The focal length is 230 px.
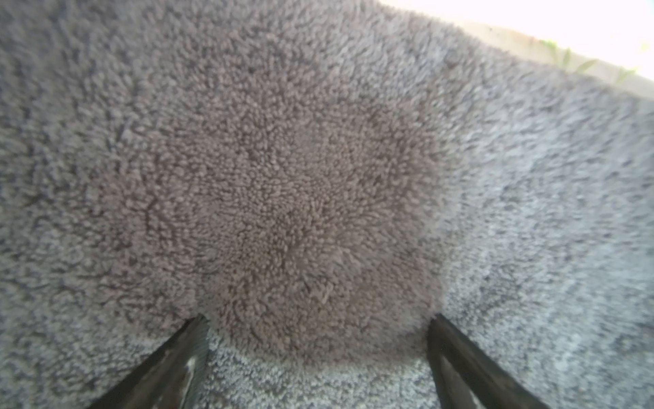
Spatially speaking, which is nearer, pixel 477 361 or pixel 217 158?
pixel 477 361

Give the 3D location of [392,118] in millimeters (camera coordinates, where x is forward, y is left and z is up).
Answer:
(94, -30, 30)

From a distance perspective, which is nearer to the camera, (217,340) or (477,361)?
(477,361)

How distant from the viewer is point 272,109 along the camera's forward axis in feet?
0.298

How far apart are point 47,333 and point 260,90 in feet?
0.408

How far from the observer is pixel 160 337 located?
96 mm

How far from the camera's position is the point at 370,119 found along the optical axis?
0.310ft

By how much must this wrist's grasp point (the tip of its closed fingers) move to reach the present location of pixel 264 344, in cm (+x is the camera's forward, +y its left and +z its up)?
(0.4, 2.3, -0.8)

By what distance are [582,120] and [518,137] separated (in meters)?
0.025

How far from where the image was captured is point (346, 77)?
0.093m

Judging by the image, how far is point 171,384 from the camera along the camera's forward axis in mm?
73

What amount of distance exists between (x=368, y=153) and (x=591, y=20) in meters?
0.119

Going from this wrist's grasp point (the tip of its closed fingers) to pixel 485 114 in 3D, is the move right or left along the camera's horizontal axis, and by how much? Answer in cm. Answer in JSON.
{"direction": "right", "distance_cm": 6.7}

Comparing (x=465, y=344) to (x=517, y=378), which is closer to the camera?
(x=465, y=344)

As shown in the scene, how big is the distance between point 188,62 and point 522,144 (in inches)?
5.31

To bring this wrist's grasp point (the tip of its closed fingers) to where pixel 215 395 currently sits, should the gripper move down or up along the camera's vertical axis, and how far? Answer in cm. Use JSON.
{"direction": "down", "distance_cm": 2.9}

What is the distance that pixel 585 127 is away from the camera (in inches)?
3.59

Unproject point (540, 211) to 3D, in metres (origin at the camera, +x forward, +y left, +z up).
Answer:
(0.097, -0.093, -0.006)

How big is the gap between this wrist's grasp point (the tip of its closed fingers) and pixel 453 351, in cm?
4.9

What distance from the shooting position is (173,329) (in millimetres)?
97

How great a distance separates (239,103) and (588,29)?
156mm

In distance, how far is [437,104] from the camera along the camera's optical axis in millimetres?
92

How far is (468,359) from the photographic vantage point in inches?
2.79

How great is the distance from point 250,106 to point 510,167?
108mm

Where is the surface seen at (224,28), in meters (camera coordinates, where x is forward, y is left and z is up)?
(0.087, 0.036, 0.060)
